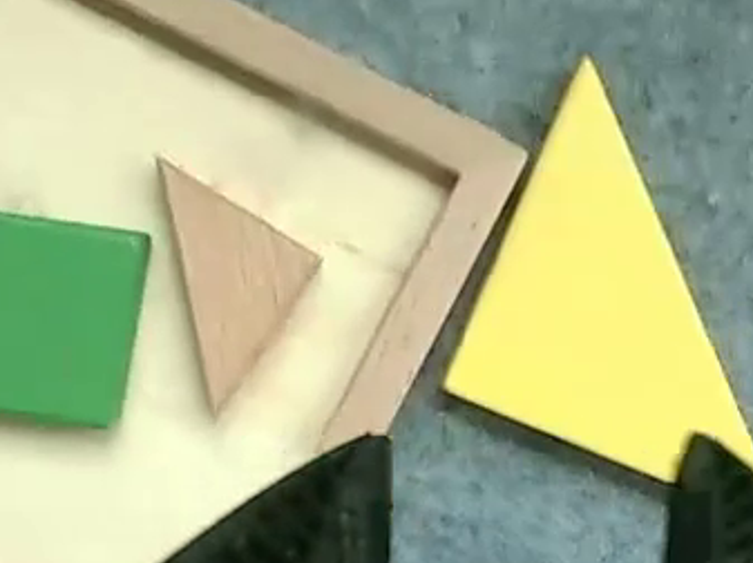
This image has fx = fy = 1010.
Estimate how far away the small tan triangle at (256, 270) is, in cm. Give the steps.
Physical span ≈ 2.3 cm
Edges: (186, 286), (317, 258)
Span in pixels = √((317 − 186)² + (286 − 258)²) = 134 px
Depth = focal length × physical span / span in pixels = 1010 × 2.3 / 134 = 17.3 cm
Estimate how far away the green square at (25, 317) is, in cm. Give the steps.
Physical span ≈ 3.4 cm
Edges: (11, 415), (41, 218)
Span in pixels = √((41 − 11)² + (415 − 218)²) = 199 px
Depth = focal length × physical span / span in pixels = 1010 × 3.4 / 199 = 17.3 cm
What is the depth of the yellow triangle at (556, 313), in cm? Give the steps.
Physical span ≈ 4.4 cm
Edges: (457, 355), (676, 264)
Span in pixels = √((676 − 457)² + (355 − 264)²) = 237 px
Depth = focal length × physical span / span in pixels = 1010 × 4.4 / 237 = 18.8 cm
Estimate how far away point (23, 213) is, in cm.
18.2
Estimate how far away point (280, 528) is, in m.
0.106
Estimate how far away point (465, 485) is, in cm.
19.1
